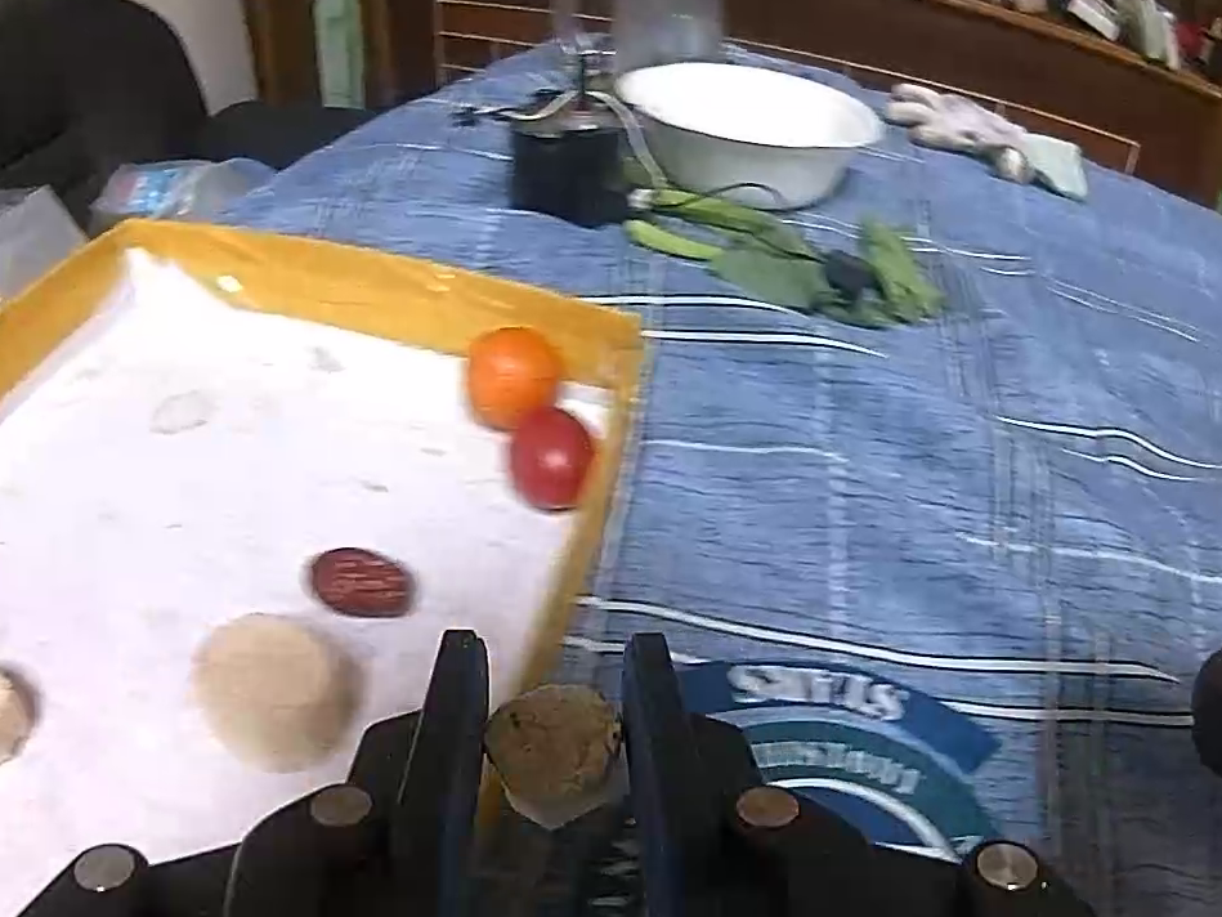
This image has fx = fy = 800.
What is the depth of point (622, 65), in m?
0.49
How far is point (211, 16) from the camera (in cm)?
124.9
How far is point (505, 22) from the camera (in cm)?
97.3
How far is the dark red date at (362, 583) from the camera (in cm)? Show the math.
True span ≈ 3.0 cm
Endpoints: (307, 583), (416, 583)
Span in the image = 416 - 307 = 109 px
Depth = focal length * true span / span in the image = 800 * 3.0 / 109 = 22.0 cm
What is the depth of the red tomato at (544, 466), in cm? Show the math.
True span ≈ 3.1 cm
Endpoints: (531, 506), (565, 409)
Span in the image = sqrt((565 - 531)^2 + (506 - 409)^2) = 103 px
Depth = focal length * true span / span in the image = 800 * 3.1 / 103 = 24.1 cm
